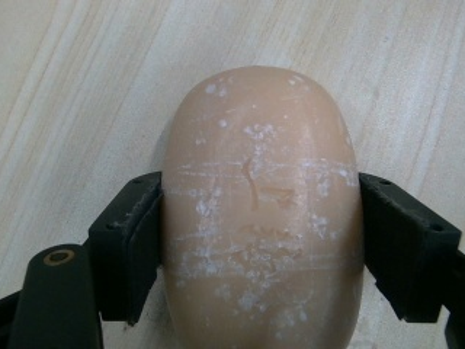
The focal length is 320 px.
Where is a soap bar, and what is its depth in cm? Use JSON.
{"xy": [262, 208], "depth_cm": 7.3}
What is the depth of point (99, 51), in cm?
11.7
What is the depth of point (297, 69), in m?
0.116
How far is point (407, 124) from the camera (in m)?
0.113
